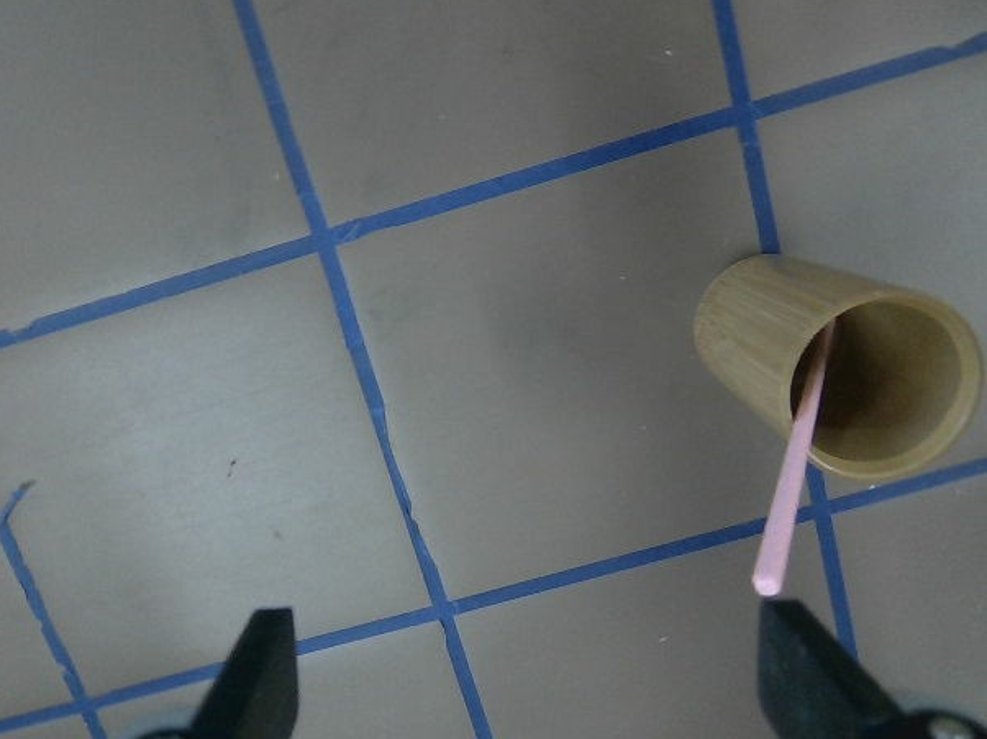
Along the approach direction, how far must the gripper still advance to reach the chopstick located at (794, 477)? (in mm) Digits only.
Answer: 124
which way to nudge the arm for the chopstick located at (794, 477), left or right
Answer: right
